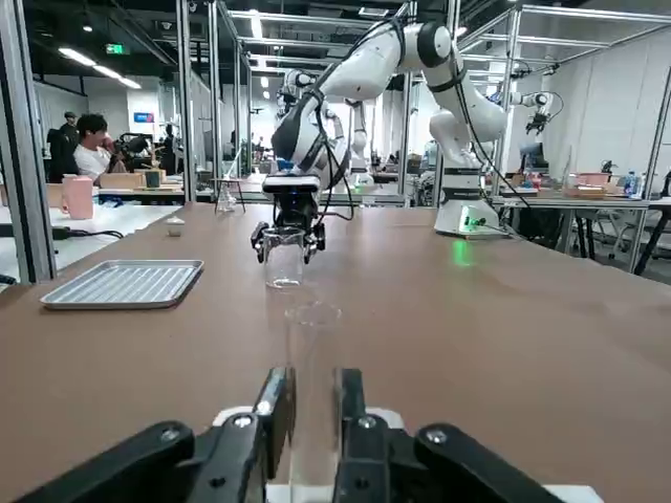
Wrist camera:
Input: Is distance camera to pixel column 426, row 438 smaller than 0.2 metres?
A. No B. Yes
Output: B
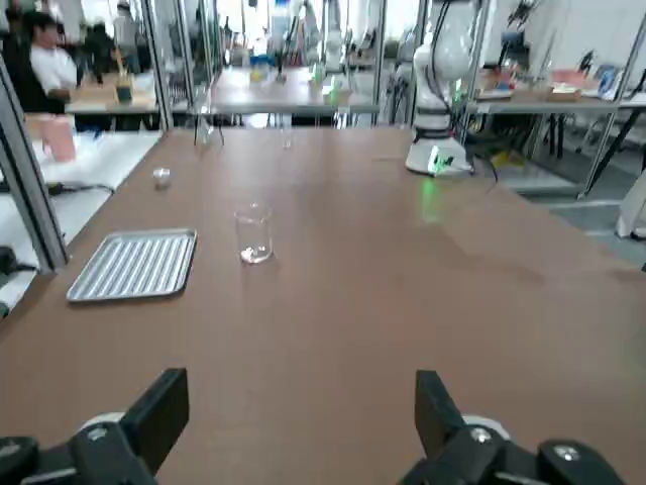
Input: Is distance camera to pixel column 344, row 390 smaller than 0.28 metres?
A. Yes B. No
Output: B
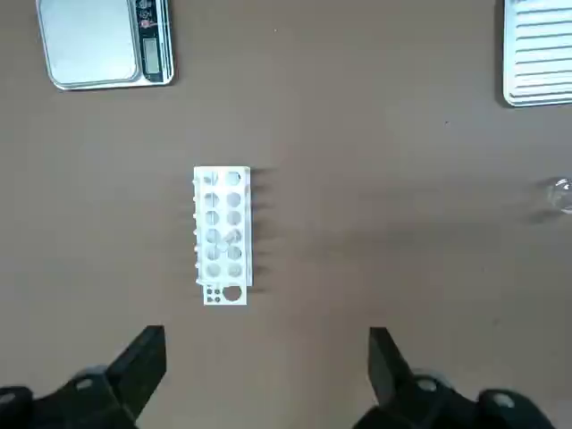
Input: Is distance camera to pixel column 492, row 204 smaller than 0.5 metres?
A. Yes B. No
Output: B
